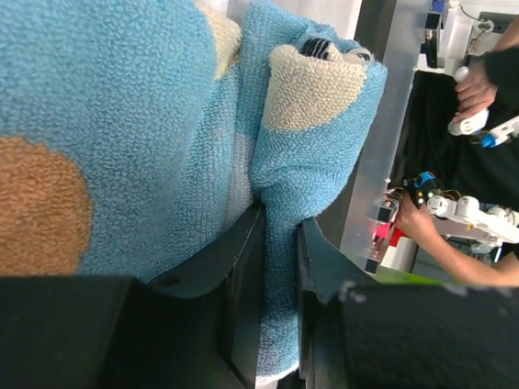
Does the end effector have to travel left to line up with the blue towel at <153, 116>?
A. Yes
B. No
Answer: A
